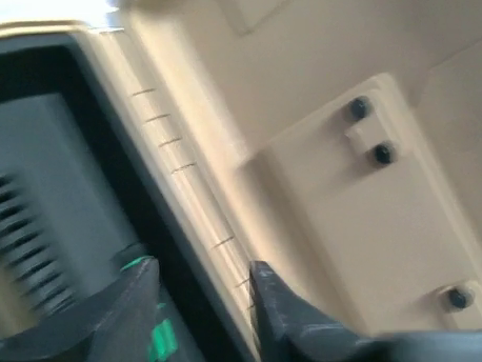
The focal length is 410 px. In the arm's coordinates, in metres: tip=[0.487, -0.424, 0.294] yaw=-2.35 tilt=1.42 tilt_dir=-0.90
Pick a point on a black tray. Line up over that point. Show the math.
Black tray: at (88, 72)
Going straight down, the gripper lands at: (59, 335)
Gap right in the picture ≈ -0.029 m, after correcting for the viewing angle (in raw pixels, the point is right of the landing spot)
Gap up in the picture ≈ 0.155 m
Picture right, in the arm's axes = (cos(yaw), sin(yaw)) = (cos(-2.35), sin(-2.35)) = (-0.703, -0.711)
Picture up, in the arm's axes = (-sin(yaw), cos(yaw)) = (0.711, -0.703)
Move = gap right × picture right + gap up × picture up = -0.029 × (-0.703, -0.711) + 0.155 × (0.711, -0.703) = (0.131, -0.088) m
New position = tip + move = (0.487, -0.424) + (0.131, -0.088) = (0.618, -0.512) m
Length of the move = √(0.131² + (-0.088)²) = 0.158 m
Lined up already (within 0.02 m)? 0.158 ≥ 0.02, so no
